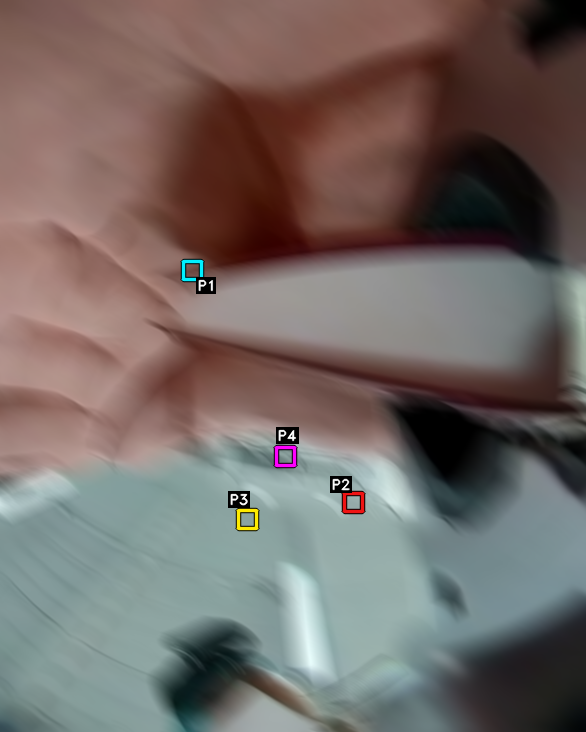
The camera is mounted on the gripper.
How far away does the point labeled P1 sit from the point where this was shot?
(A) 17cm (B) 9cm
A

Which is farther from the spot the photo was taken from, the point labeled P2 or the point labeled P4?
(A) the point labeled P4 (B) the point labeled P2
B

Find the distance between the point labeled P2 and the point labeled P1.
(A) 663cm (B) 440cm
B

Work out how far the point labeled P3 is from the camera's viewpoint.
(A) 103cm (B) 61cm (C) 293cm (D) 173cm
C

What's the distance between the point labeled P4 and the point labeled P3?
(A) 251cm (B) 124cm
B

